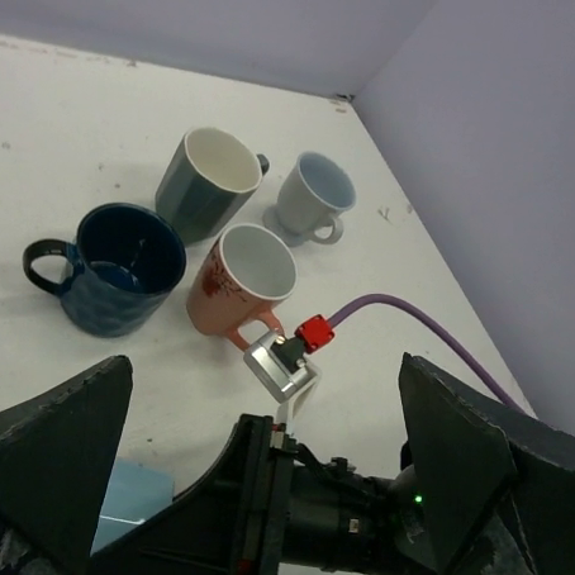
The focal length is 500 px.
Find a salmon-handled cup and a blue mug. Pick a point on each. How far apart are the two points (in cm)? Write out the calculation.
Salmon-handled cup: pixel (252, 265), depth ≈ 47.7 cm
Blue mug: pixel (126, 259), depth ≈ 45.8 cm
Gap across the image ≈ 11.6 cm
Depth gap = 47.7 - 45.8 = 1.9 cm
Straight-line distance = sqrt(gap across the image^2 + depth gap^2) = sqrt(11.6^2 + 1.9^2) = 11.8 cm
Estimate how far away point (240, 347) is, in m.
0.49
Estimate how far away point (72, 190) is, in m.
0.49
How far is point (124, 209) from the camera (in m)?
0.41
